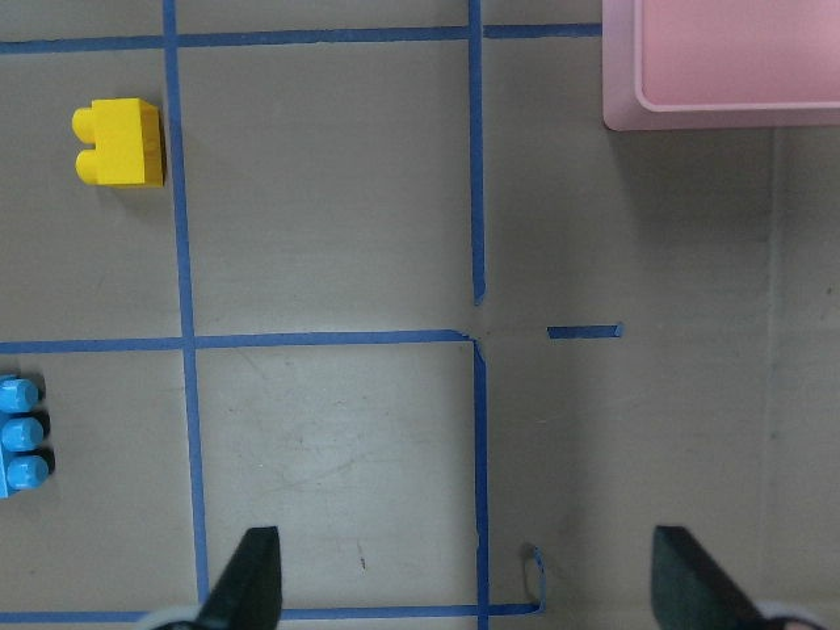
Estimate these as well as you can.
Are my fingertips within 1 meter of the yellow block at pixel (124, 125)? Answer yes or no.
yes

